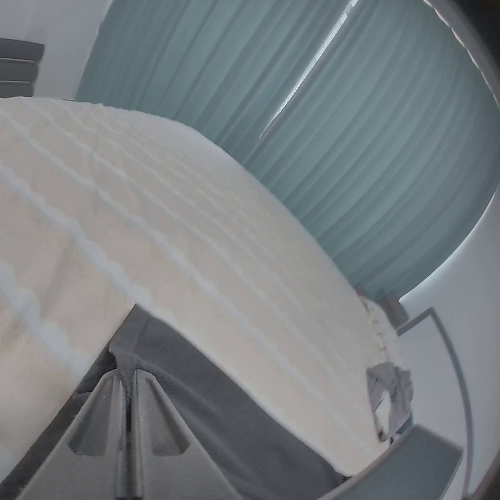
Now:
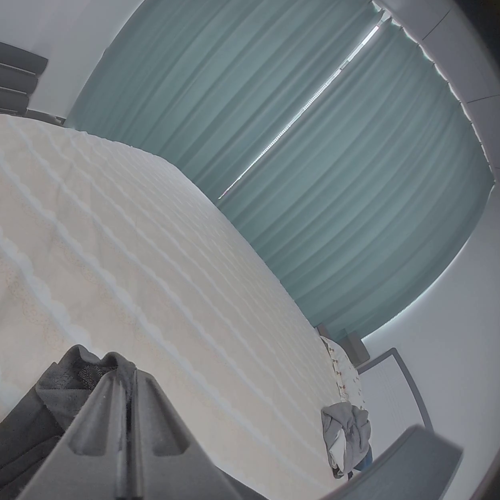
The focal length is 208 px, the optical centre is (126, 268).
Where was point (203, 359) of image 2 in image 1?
[258, 314]
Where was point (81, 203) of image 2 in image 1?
[115, 169]
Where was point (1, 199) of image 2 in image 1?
[37, 171]
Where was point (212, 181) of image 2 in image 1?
[234, 141]
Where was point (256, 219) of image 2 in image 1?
[285, 177]
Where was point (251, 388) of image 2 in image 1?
[304, 343]
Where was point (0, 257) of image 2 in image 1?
[48, 224]
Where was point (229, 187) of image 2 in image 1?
[253, 146]
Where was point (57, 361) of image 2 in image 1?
[121, 325]
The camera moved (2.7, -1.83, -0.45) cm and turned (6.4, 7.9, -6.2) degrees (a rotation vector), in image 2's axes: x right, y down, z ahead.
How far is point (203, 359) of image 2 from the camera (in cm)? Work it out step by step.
Match in image 1: (258, 314)
Lens distortion: too large to triangulate
Depth ≈ 25.6 cm
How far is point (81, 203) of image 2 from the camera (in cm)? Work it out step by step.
Match in image 1: (115, 169)
Lens distortion: too large to triangulate
Depth ≈ 31.5 cm
